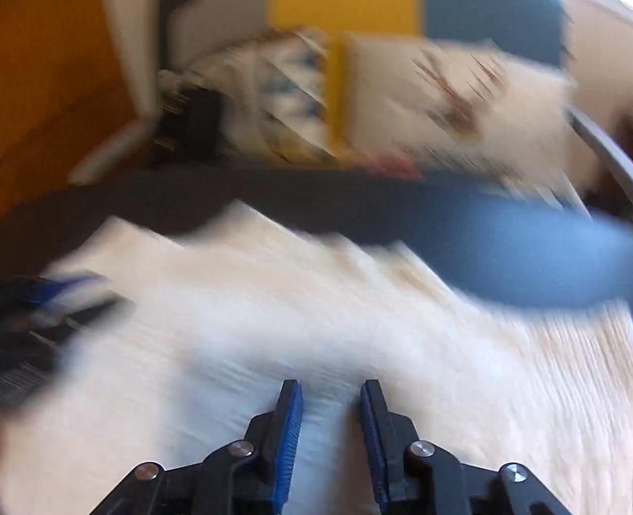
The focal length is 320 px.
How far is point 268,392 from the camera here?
0.407ft

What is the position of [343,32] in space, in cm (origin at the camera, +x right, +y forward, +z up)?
(5.5, 62.9, 56.2)

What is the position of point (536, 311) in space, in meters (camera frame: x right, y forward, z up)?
(0.137, 0.159, -0.029)

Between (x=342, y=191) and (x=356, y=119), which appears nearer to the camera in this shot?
(x=342, y=191)

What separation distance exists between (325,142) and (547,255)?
0.609 metres

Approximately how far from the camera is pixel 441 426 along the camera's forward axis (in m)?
0.104

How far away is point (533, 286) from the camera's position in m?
0.175

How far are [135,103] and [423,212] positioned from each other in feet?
5.326

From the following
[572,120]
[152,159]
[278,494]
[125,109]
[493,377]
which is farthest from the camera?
[125,109]

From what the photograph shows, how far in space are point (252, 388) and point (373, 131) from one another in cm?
62.7

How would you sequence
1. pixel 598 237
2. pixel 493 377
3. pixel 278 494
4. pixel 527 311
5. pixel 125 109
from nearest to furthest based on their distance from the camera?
1. pixel 278 494
2. pixel 493 377
3. pixel 527 311
4. pixel 598 237
5. pixel 125 109

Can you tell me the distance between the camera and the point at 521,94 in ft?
1.626

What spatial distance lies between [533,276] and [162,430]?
9.47 inches

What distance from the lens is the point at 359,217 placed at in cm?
24.9

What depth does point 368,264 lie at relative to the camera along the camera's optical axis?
7.17 inches

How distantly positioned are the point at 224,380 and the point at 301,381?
3.6 cm

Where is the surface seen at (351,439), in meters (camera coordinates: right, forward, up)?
(0.013, 0.105, -0.069)

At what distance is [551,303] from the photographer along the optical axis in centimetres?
16.2

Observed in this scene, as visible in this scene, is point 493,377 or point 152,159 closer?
point 493,377

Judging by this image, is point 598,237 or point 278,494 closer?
point 278,494

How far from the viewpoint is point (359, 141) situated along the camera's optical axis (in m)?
0.667

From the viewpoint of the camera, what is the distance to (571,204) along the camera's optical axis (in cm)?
53.8

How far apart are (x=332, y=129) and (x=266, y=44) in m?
0.284
